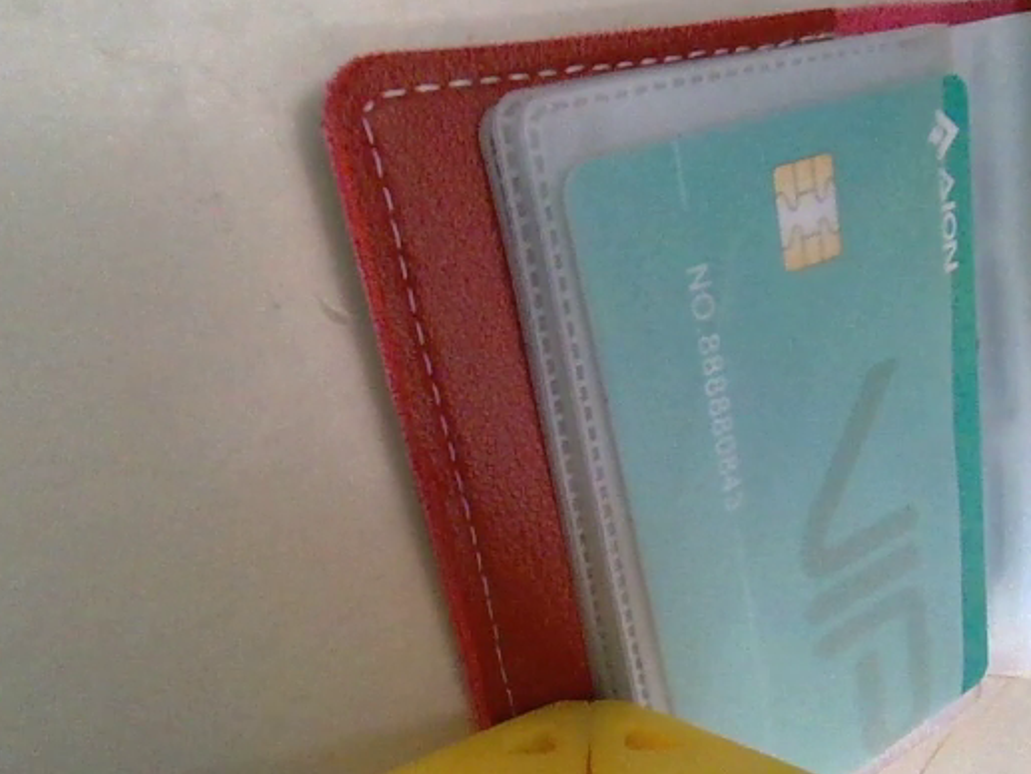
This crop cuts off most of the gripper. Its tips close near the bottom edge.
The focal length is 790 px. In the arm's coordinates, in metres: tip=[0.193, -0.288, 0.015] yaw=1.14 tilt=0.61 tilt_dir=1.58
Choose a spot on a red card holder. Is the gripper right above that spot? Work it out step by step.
Red card holder: at (405, 112)
Spot straight below the gripper: (580, 729)
Gap right in the picture ~ -0.020 m
Gap up in the picture ~ 0.068 m
Picture right, in the arm's axes = (cos(yaw), sin(yaw)) = (cos(1.14), sin(1.14)) = (0.418, 0.909)
Picture up, in the arm's axes = (-sin(yaw), cos(yaw)) = (-0.909, 0.418)
Move = gap right * picture right + gap up * picture up = -0.020 * (0.418, 0.909) + 0.068 * (-0.909, 0.418) = (-0.070, 0.010) m
New position = tip + move = (0.193, -0.288) + (-0.070, 0.010) = (0.123, -0.278) m
Distance to move = sqrt((-0.070)**2 + 0.010**2) = 0.071 m
Lined up (within 0.02 m)? 0.071 >= 0.02, so no
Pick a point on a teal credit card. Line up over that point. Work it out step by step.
Teal credit card: at (772, 262)
Spot straight below the gripper: (580, 729)
Gap right in the picture ~ 0.016 m
Gap up in the picture ~ 0.055 m
Picture right, in the arm's axes = (cos(yaw), sin(yaw)) = (cos(1.14), sin(1.14)) = (0.418, 0.909)
Picture up, in the arm's axes = (-sin(yaw), cos(yaw)) = (-0.909, 0.418)
Move = gap right * picture right + gap up * picture up = 0.016 * (0.418, 0.909) + 0.055 * (-0.909, 0.418) = (-0.043, 0.038) m
New position = tip + move = (0.193, -0.288) + (-0.043, 0.038) = (0.150, -0.250) m
Distance to move = sqrt((-0.043)**2 + 0.038**2) = 0.057 m
Lined up before moving (within 0.02 m)? 0.057 >= 0.02, so no
